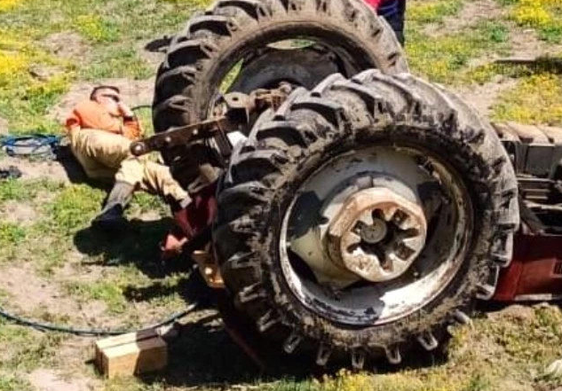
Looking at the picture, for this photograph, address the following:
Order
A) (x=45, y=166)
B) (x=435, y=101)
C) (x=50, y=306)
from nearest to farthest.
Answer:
(x=435, y=101) < (x=50, y=306) < (x=45, y=166)

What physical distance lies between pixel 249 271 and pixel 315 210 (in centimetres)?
55

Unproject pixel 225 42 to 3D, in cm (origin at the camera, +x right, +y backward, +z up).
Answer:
(-41, -837, 113)

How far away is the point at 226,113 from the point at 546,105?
213 inches

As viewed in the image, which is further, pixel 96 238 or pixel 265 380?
pixel 96 238

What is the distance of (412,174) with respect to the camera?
6.70 m

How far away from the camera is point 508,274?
23.8 ft

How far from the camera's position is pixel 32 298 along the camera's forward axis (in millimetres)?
8024

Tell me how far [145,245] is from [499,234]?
3.14 m

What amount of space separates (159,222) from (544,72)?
19.8 ft

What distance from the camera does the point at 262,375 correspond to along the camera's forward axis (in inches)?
270

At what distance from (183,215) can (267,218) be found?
4.31 ft

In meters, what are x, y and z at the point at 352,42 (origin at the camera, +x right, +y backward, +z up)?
(0.54, -8.49, 1.15)

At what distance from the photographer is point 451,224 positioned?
22.3 feet

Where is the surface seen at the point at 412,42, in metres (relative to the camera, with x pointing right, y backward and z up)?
(1.66, -14.30, 1.95)

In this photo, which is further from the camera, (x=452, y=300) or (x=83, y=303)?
(x=83, y=303)

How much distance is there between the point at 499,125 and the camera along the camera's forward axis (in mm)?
7887

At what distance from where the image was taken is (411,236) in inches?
256

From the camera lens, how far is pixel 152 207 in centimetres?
941

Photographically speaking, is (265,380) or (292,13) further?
(292,13)

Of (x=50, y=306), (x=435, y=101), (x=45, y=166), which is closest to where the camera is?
(x=435, y=101)

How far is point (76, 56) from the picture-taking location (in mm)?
13662

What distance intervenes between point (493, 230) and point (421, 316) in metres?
0.66
